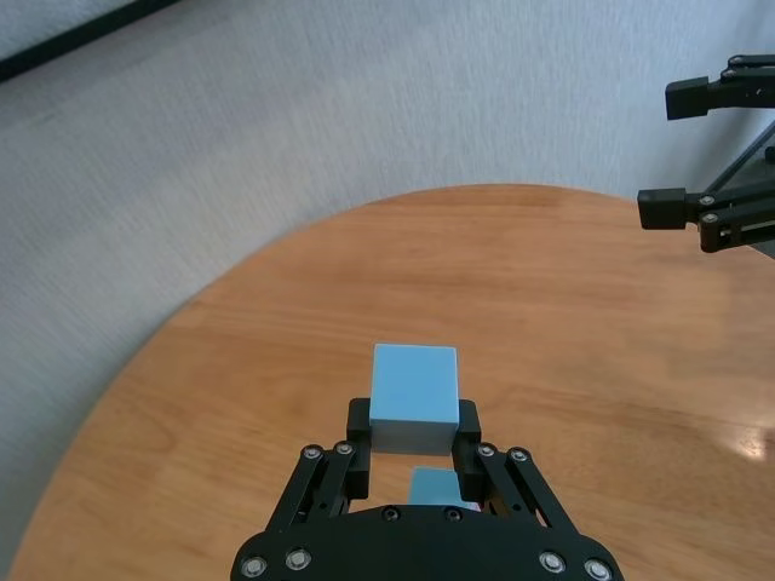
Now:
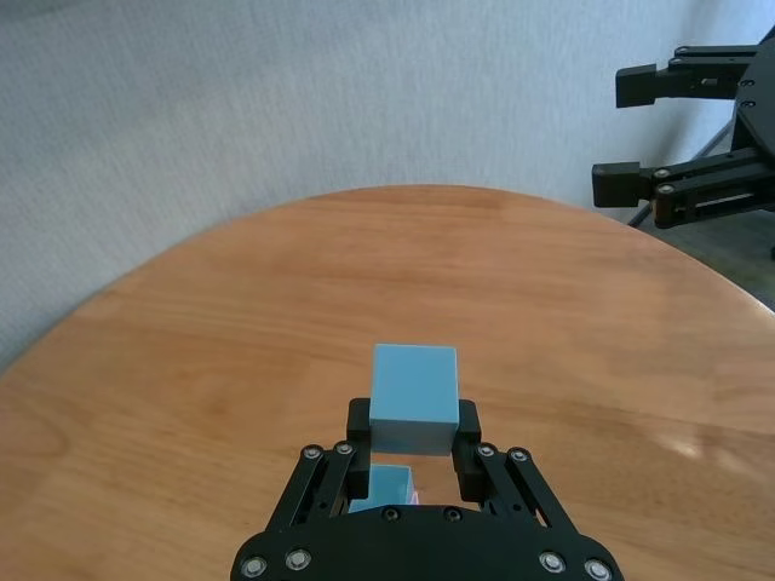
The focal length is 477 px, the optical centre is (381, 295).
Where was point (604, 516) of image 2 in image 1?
[659, 515]
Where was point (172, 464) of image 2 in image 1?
[261, 459]
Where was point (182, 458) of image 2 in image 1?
[269, 454]
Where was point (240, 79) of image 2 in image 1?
[299, 97]
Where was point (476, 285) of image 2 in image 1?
[532, 287]
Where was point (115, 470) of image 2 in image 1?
[214, 464]
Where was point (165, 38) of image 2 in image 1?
[231, 70]
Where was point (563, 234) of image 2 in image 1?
[621, 230]
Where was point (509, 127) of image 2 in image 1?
[567, 108]
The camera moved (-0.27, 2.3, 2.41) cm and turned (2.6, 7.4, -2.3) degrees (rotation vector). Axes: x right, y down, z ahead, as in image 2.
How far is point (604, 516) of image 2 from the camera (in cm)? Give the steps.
Match in image 1: (659, 515)
Lens distortion: small
Corrected for the turn = (659, 515) rotated by (-2.6, -7.4, 2.3) degrees = (578, 536)
Disparity in x = 578 − 604 = -26 px
Pixels from centre = 578 − 381 = 197 px
Depth = (focal length × move right − pixels from centre × move ahead) / disparity = (477 × (-0.27) − 197 × 2.41) / (-26) = (-128.79 − 474.77) / (-26) = -603.56 / (-26) = 23.2 cm
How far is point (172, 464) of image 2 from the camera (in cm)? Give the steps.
Match in image 1: (261, 459)
Lens distortion: small
Corrected for the turn = (261, 459) rotated by (-2.6, -7.4, 2.3) degrees = (183, 485)
Disparity in y = 485 − 464 = 21 px
Pixels from centre = 485 − 295 = 190 px
Depth = (focal length × move down − pixels from centre × move ahead) / disparity = (477 × 2.3 − 190 × 2.41) / 21 = (1097.1 − 457.9) / 21 = 639.2 / 21 = 30.4 cm
